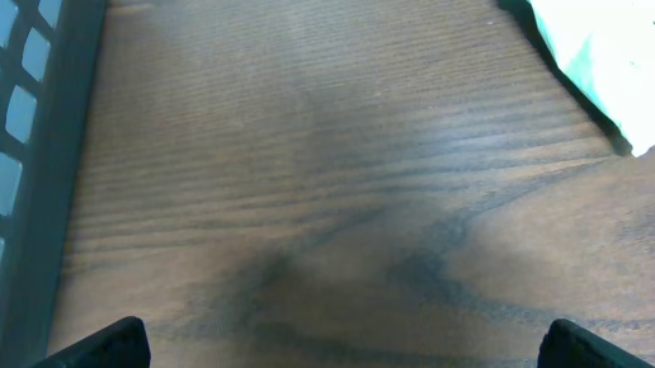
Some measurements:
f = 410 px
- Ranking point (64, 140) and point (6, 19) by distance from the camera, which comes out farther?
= point (64, 140)
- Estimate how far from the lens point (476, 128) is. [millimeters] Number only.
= 206
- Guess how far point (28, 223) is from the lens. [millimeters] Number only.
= 195
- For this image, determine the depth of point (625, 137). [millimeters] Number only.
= 179
